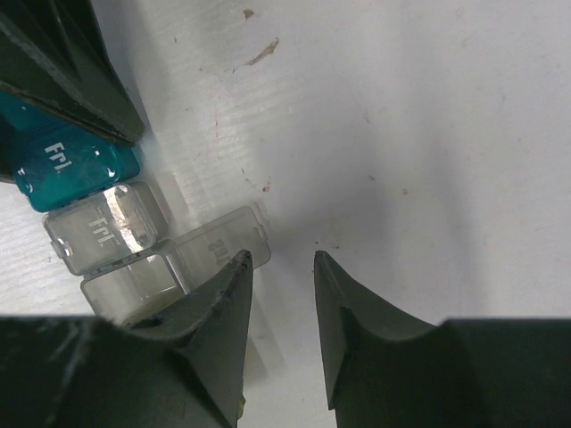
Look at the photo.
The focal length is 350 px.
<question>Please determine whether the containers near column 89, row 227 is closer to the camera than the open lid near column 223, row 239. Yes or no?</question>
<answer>yes</answer>
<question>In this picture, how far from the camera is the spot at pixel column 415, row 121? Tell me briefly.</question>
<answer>Depth: 150 millimetres.</answer>
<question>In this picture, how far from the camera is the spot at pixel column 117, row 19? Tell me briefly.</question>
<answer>Close to 141 millimetres.</answer>
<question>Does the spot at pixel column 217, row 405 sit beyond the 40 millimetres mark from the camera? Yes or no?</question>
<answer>yes</answer>
